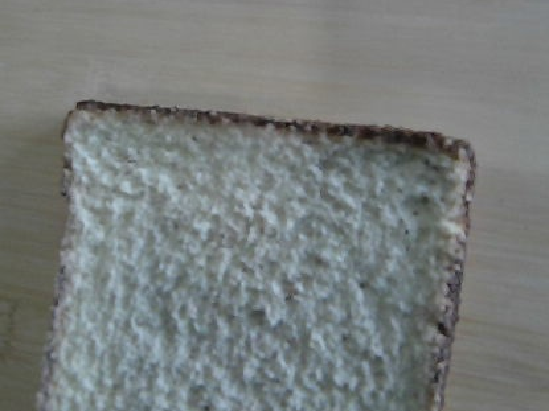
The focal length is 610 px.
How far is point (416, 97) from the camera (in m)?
0.165
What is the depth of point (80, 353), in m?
0.172
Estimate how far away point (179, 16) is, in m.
0.185
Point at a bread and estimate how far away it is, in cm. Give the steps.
Position in the image: (259, 276)
Opposite edges: (60, 275), (455, 309)
Size in pixels = √((455 - 60)² + (309 - 275)²) = 396 px
True size ≈ 10.8 cm
Distance from the camera = focal length × true size / size in pixels = 610 × 10.8 / 396 = 16.6 cm
